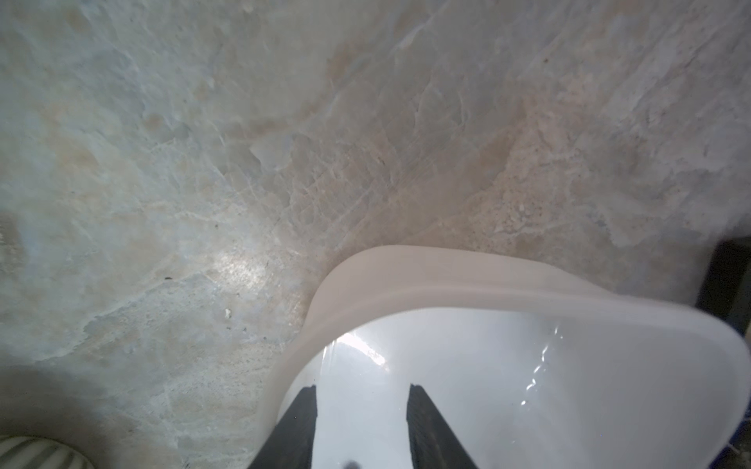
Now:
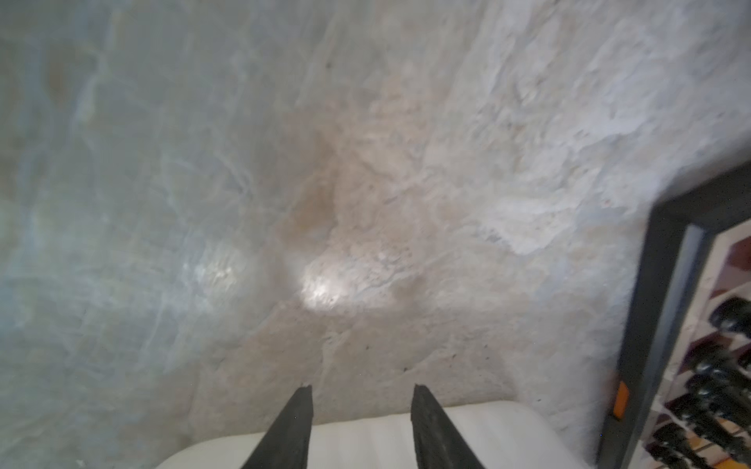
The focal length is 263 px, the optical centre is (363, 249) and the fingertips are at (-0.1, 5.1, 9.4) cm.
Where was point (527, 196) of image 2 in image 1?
[633, 196]
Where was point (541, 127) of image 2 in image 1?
[656, 146]
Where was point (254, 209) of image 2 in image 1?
[460, 139]
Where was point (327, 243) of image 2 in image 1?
[492, 183]
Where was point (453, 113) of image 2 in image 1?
[605, 116]
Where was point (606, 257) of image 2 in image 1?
[676, 275]
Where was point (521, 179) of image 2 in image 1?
[633, 181]
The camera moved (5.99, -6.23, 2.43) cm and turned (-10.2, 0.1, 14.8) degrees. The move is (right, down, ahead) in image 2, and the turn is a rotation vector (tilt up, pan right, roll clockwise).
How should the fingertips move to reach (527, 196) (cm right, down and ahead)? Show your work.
Same point in image 1: (633, 196)
Lens distortion: small
With the camera's turn undone = (633, 196) rotated by (10.2, -0.1, -14.8) degrees = (623, 71)
Parallax in y = 71 - 196 = -125 px
Pixels from centre = 71 - 249 = -178 px
Depth = (focal length · move down - pixels from centre · move ahead) / parallax = (263 · (-6.23) - (-178) · 2.43) / (-125) = (-1638.49 - (-432.54)) / (-125) = -1205.95 / (-125) = 9.6 cm
Right of the camera ≈ 6.0 cm
Down from the camera ≈ -1.8 cm
From the fingertips = (right, down, depth) - fingertips = (6.0, -1.8, 9.6) - (-0.1, 5.1, 9.4) = (6.1, -6.9, 0.2) cm
Between the fingers? no
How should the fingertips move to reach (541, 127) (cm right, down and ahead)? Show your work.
Same point in image 1: (656, 146)
Lens distortion: small
With the camera's turn undone = (656, 146) rotated by (10.2, -0.1, -14.8) degrees = (644, 4)
Parallax in y = 4 - 127 = -123 px
Pixels from centre = 4 - 249 = -245 px
Depth = (focal length · move down - pixels from centre · move ahead) / parallax = (263 · (-6.23) - (-245) · 2.43) / (-123) = (-1638.49 - (-595.35)) / (-123) = -1043.14 / (-123) = 8.5 cm
Right of the camera ≈ 5.8 cm
Down from the camera ≈ -3.7 cm
From the fingertips = (right, down, depth) - fingertips = (5.8, -3.7, 8.5) - (-0.1, 5.1, 9.4) = (5.9, -8.8, -0.9) cm
Between the fingers? no
